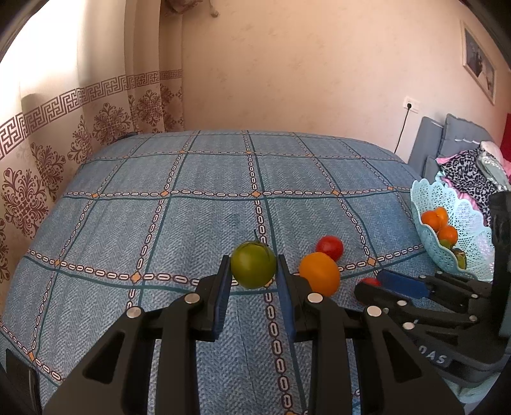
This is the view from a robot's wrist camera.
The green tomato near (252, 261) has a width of 2.7 cm.
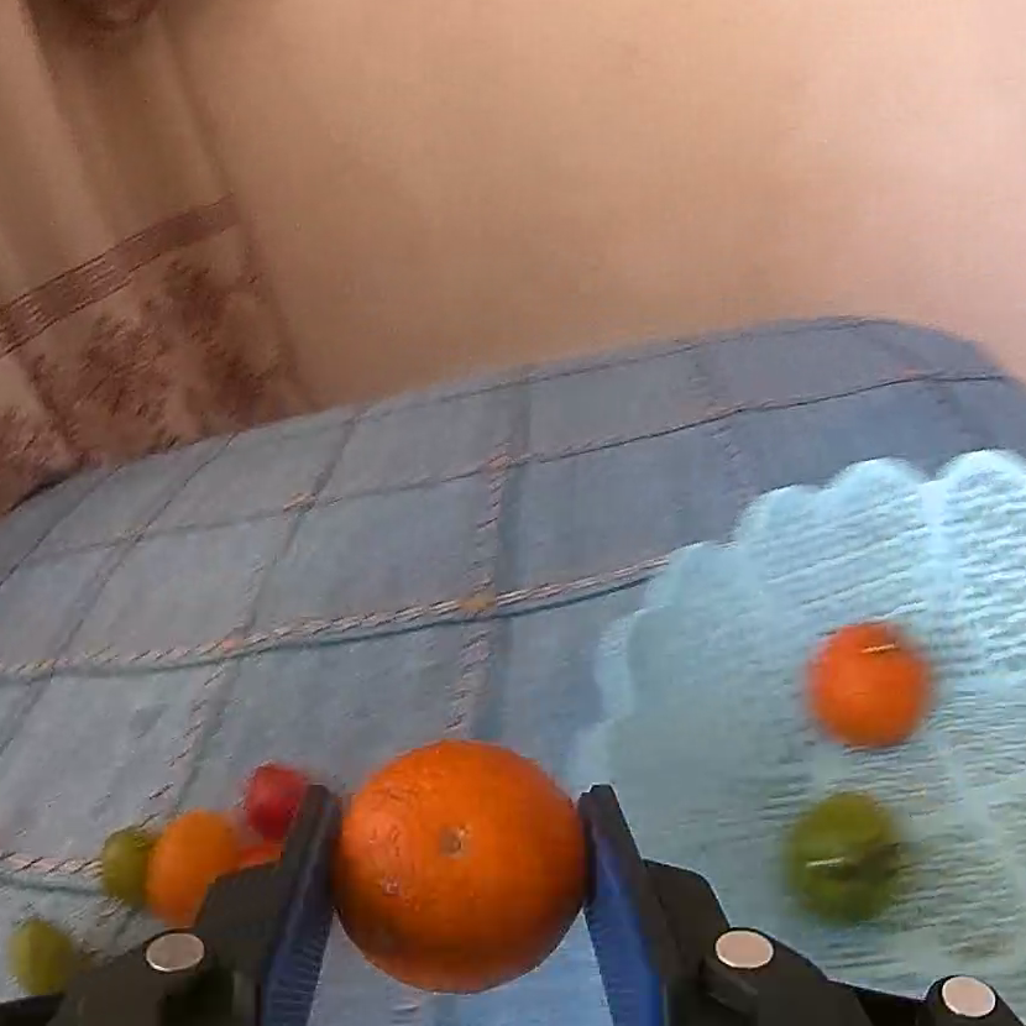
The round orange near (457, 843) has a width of 3.6 cm.
